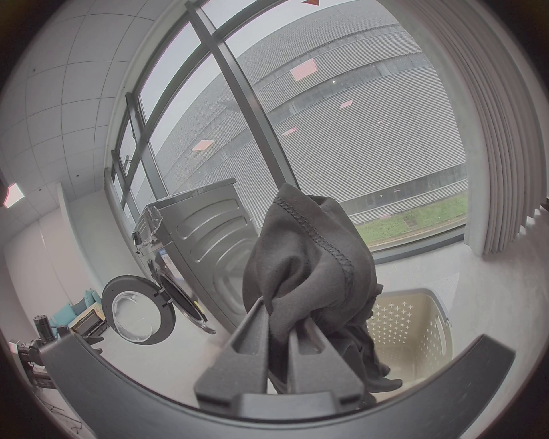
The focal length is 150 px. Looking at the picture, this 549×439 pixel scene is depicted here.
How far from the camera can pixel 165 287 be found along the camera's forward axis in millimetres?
625

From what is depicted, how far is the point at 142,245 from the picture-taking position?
1.455 feet

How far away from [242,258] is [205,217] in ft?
0.717

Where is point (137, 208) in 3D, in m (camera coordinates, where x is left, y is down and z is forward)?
(2.656, -0.196, 2.231)

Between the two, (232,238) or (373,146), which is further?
(373,146)

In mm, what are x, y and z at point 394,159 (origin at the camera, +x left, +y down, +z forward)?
(-644, -321, 636)

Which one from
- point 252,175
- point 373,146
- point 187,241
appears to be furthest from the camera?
point 252,175

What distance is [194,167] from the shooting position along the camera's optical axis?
120.8 cm

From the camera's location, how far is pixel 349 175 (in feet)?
2.542

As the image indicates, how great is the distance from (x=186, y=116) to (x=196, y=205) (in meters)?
1.156

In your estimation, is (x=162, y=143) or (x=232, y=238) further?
(x=162, y=143)

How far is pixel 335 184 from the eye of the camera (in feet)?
2.721

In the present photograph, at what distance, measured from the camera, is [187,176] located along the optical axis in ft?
4.258

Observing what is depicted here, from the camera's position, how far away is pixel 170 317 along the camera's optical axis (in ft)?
2.074

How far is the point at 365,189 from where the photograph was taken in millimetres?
770

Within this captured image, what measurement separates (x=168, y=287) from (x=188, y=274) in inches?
17.63

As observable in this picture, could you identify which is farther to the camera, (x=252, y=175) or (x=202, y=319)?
(x=252, y=175)

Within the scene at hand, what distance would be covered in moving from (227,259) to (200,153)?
1.030 meters

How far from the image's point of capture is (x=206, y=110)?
0.932 metres

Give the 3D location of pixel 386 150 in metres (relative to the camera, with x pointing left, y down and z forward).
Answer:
(-0.594, -0.368, 0.634)

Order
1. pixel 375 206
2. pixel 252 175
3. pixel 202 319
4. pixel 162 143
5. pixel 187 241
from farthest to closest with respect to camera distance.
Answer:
pixel 162 143, pixel 252 175, pixel 375 206, pixel 202 319, pixel 187 241

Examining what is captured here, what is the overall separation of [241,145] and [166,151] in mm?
1070

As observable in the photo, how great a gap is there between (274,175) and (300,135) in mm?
283
